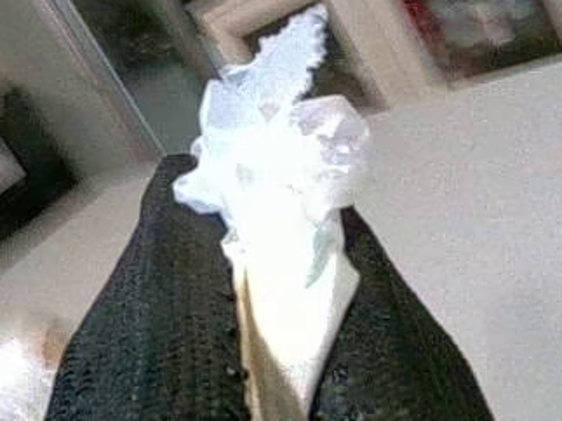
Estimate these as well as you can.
Would pixel (x=399, y=320) be more than 3 cm from the camera in this shot? Answer: Yes
Depth to the white paper scrap at (x=274, y=136), please. Give it in centimeters. Reply in plain English. Answer: The z-distance from the camera to the white paper scrap at (x=274, y=136) is 8.0 cm.
Straight-line distance, pixel (x=234, y=258) to the white paper scrap at (x=274, y=136)? Give it in centimeters. Reply in plain English. Answer: The straight-line distance between pixel (x=234, y=258) and the white paper scrap at (x=274, y=136) is 1.6 cm.
Say the depth of pixel (x=260, y=227). Give it in centimeters. Reply in plain English. Answer: Along the camera's viewing axis, pixel (x=260, y=227) is 7.3 cm out.
Distance of pixel (x=517, y=47) from the lens? Give it in centimeters. Reply in plain English. Answer: Pixel (x=517, y=47) lies at roughly 110.8 cm from the camera.
Where along the depth axis is pixel (x=258, y=211), counting from the camera? Give it in centimeters. Reply in plain English. Answer: Pixel (x=258, y=211) sits 7.5 cm from the camera.
